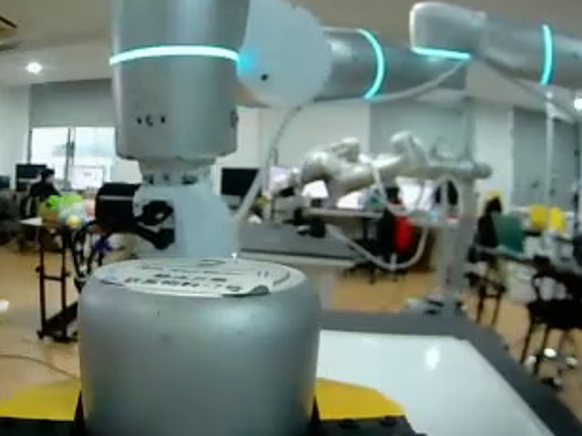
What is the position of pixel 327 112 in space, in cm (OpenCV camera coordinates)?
(47.1, -127.9, 482.9)

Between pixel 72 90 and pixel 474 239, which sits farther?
pixel 72 90

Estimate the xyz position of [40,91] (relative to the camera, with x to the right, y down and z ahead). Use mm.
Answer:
(-3442, -1807, 4644)

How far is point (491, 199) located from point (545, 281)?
2.20m

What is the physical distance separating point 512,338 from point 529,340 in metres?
0.78

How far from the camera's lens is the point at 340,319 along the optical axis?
31.58 inches

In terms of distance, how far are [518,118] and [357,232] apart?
274.7 centimetres

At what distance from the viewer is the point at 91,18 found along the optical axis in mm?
3172

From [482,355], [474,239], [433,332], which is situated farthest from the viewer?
[474,239]

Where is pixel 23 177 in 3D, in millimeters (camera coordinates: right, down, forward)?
(-3590, -555, 4561)

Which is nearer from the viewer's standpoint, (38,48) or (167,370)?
(167,370)

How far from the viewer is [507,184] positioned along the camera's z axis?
15.635 feet

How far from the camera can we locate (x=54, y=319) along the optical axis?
6.947ft

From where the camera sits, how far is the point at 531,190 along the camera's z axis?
4732 millimetres

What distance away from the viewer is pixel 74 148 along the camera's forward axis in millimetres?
4693

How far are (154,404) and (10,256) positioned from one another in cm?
489.7

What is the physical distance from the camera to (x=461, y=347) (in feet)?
2.20

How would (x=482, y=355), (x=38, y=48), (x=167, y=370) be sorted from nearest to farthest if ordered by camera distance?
1. (x=167, y=370)
2. (x=482, y=355)
3. (x=38, y=48)

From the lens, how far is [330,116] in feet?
15.86

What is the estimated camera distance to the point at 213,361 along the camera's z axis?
64 millimetres

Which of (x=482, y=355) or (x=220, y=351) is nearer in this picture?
(x=220, y=351)

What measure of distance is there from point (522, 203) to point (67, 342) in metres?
5.28

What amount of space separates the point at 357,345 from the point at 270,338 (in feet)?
2.10
